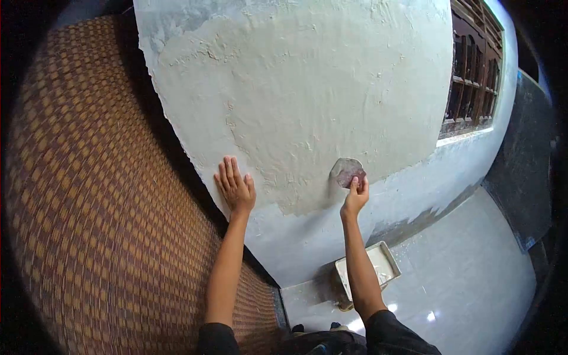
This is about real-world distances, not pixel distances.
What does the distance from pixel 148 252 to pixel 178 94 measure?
1.099 ft

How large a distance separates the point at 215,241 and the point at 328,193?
49.9cm

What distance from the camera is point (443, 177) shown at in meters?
0.85

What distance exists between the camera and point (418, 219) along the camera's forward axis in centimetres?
117.8

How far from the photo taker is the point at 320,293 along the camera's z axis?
4.218 feet

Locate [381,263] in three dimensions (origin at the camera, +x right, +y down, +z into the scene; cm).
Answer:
(61.7, 51.8, 94.5)

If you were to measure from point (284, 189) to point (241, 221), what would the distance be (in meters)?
0.17

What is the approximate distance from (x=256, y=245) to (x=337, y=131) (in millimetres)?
596

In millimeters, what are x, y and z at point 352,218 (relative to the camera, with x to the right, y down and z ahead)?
(192, 104, 477)

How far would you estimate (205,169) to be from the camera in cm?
45.4

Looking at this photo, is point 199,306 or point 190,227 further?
point 190,227

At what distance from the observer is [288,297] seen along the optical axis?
1318 millimetres

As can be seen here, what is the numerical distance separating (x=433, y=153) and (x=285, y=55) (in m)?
0.78

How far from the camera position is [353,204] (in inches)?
19.11

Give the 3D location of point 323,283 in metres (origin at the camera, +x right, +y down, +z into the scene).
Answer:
(0.345, 0.871, 1.360)

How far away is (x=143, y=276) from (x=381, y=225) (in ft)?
3.78

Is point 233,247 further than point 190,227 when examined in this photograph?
No

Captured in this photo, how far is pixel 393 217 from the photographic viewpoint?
0.97m

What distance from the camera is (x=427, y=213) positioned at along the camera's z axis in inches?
45.17

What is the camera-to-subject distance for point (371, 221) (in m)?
0.89
